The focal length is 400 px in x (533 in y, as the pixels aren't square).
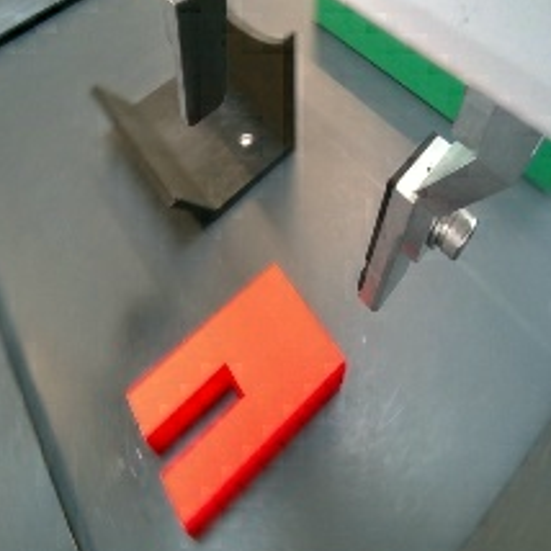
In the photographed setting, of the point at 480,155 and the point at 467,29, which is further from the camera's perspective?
the point at 480,155

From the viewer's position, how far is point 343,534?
203mm

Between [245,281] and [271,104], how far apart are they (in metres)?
0.105

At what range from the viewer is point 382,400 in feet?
0.755

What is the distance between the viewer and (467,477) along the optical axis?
8.35 inches

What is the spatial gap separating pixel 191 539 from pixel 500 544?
0.144 metres

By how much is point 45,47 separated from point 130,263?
240mm

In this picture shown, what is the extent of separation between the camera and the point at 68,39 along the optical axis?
392mm

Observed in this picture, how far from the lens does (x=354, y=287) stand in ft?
0.855

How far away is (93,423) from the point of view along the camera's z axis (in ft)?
0.755

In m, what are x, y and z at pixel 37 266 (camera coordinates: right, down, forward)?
(-0.170, -0.005, 0.278)

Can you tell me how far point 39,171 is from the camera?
317 mm

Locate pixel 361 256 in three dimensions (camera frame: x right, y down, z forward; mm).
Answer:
(57, -10, 271)

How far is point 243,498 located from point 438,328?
13.6cm

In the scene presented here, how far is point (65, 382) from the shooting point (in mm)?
241

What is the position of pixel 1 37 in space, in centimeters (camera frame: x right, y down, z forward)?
(-27.9, -18.2, 38.8)

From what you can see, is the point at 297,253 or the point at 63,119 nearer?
the point at 297,253

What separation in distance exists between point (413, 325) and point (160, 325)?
15.6cm

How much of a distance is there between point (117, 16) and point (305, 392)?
1.189ft

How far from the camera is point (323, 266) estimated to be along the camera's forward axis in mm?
268

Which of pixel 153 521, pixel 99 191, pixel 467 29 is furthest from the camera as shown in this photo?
pixel 99 191

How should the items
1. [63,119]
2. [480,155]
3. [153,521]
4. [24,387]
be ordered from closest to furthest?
[480,155], [153,521], [24,387], [63,119]

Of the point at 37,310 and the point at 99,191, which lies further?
the point at 99,191
